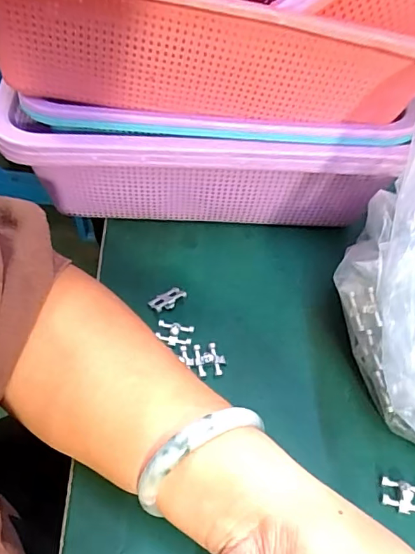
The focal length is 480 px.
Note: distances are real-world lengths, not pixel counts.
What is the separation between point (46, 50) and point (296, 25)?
135 millimetres

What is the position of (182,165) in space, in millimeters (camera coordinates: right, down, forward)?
(-18, -69, 318)

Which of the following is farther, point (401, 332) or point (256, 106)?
point (256, 106)

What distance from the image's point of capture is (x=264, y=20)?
263mm

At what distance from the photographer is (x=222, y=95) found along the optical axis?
0.317 metres

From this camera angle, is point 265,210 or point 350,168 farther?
point 265,210

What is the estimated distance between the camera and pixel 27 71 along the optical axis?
0.290 m

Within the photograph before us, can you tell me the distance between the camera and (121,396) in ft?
0.709

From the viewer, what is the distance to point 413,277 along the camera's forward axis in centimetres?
25.2

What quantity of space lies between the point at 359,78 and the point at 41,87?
0.615 feet

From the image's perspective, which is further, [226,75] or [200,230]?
[200,230]

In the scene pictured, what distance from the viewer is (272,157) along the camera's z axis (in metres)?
0.318

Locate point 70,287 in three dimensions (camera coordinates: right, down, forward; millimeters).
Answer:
(-77, 7, 260)

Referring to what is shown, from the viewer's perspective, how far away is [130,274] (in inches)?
13.96

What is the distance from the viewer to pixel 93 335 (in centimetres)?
23.7

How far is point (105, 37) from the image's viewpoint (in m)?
0.270

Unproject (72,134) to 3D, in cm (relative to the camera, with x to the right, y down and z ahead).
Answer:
(-8.7, -8.8, 31.0)

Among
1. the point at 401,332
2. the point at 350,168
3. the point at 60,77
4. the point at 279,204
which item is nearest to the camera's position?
the point at 401,332

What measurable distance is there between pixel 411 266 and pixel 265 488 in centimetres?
13.5

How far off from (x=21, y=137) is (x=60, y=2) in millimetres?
85

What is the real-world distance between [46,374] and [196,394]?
7.6cm

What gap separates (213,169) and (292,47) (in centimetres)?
8.0

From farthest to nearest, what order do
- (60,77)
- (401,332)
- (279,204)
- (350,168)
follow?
1. (279,204)
2. (350,168)
3. (60,77)
4. (401,332)
